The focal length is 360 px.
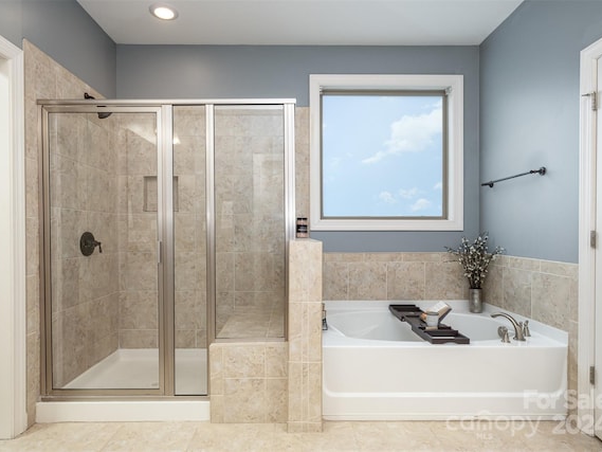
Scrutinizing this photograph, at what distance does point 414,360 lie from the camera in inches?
82.5

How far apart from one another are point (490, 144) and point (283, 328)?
2.14 m

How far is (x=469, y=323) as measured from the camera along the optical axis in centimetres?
277

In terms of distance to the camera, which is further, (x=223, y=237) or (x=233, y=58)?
(x=233, y=58)

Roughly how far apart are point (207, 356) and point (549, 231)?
2.17 m

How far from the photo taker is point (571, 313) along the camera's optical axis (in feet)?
6.69

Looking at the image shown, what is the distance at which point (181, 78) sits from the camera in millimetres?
2939

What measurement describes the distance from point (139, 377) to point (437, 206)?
2.59 meters

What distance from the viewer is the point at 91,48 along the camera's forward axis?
8.39 feet

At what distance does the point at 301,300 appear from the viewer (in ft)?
6.38

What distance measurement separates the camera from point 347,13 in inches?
99.3

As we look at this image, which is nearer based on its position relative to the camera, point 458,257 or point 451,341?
point 451,341

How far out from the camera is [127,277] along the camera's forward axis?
2.15 meters

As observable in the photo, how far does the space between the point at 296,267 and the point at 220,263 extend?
1.56 ft

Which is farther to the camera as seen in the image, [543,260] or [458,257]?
[458,257]

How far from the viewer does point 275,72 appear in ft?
9.68

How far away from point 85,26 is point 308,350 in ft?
8.60

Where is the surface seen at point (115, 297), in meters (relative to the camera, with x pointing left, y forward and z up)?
(1.13, 2.19, -0.44)

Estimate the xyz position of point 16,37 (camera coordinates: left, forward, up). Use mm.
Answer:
(1494, 1867, 988)

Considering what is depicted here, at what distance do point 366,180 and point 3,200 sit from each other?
2.48 metres

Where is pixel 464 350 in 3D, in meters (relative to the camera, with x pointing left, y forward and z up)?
(-0.94, 2.10, -0.72)
